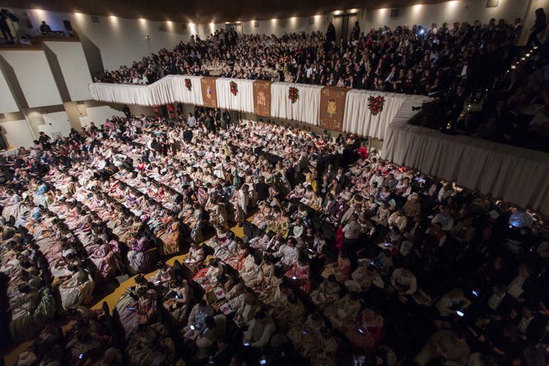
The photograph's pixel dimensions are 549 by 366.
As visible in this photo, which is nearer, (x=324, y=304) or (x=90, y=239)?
(x=324, y=304)

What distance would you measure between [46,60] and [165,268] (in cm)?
1784

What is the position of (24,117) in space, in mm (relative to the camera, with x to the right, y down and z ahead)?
(-15302, -4030, 16188)

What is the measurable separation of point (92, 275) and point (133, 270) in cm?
90

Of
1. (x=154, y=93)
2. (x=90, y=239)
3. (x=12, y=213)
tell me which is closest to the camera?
(x=90, y=239)

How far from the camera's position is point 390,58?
1069 centimetres

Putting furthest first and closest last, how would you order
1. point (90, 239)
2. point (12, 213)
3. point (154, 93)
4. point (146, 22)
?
point (146, 22) → point (154, 93) → point (12, 213) → point (90, 239)

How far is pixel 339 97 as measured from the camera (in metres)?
11.2

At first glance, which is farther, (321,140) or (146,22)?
(146,22)

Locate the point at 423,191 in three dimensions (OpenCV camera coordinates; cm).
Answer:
(492, 29, 872)

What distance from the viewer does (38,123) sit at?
55.2 feet

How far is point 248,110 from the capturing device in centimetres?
1462

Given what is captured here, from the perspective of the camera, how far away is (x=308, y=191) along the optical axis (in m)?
9.12

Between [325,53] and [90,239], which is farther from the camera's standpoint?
[325,53]

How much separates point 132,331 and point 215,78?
1332 centimetres

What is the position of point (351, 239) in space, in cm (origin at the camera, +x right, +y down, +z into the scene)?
(193, 142, 669)

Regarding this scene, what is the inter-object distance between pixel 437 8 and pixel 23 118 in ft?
82.0

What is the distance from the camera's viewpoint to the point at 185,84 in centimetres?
1650

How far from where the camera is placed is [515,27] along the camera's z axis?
1026 cm

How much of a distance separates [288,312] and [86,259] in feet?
17.8

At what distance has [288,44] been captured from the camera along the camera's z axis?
16.0 m

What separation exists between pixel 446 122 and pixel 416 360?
4655mm

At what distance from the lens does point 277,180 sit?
383 inches
